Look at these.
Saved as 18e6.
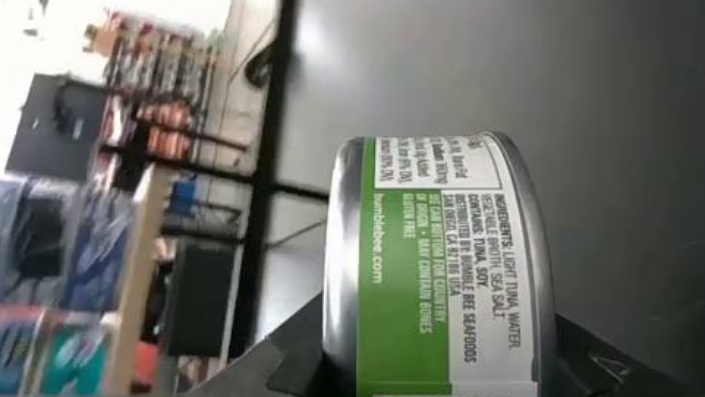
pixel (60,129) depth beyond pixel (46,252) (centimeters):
265.5
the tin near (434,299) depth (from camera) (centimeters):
6.7
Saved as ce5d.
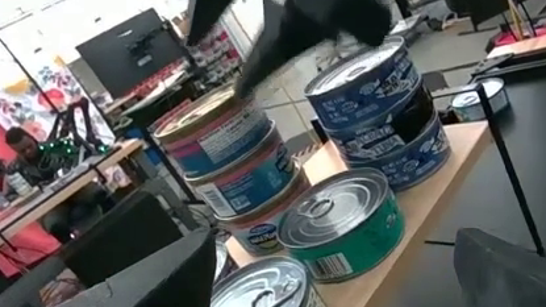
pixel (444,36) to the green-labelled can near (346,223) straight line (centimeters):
427.8
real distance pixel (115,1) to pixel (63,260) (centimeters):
266.7
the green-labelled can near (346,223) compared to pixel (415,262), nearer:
green-labelled can near (346,223)
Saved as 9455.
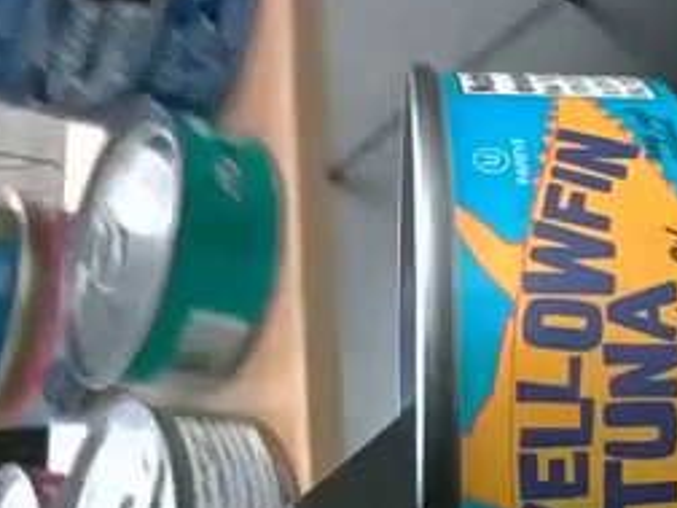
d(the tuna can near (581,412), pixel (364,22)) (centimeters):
49.1
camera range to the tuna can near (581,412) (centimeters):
7.4
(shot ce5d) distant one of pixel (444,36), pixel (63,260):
pixel (444,36)
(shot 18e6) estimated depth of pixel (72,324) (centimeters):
30.6
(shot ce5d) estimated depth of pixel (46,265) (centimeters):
254.8
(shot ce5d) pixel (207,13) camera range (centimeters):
32.5
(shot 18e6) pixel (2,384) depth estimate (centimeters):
32.2
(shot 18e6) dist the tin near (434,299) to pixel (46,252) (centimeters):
29.3
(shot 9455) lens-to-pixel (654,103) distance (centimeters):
9.1
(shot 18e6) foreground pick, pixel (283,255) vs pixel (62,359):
pixel (62,359)
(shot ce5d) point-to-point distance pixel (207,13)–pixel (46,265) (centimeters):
267.6
